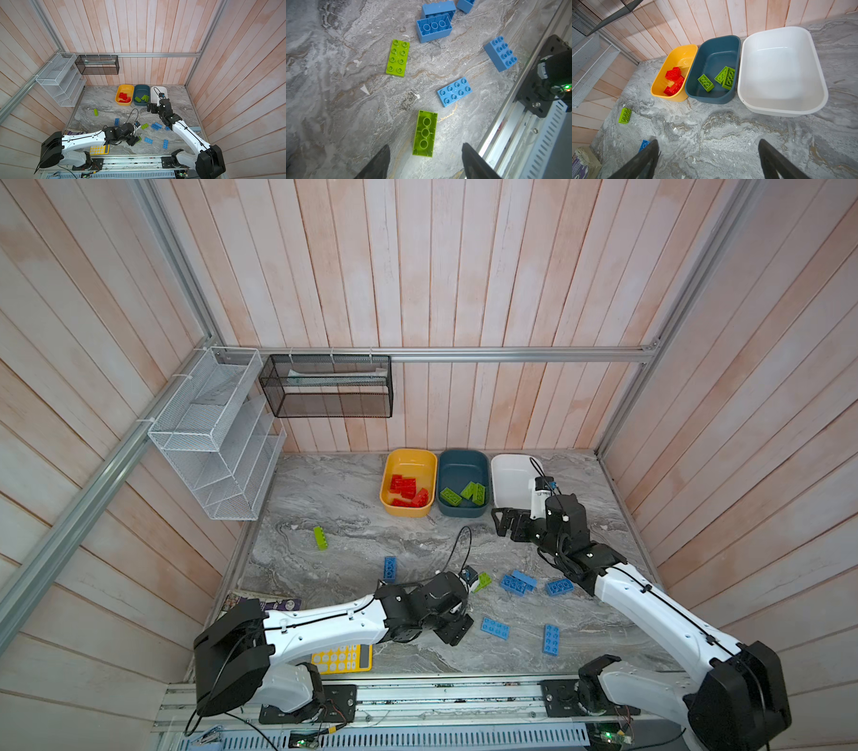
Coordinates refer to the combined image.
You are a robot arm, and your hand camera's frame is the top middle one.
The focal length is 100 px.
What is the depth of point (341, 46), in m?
0.18
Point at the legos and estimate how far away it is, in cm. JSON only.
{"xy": [398, 58], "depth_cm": 18.4}
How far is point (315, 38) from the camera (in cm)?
17.7
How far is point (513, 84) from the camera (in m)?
0.22
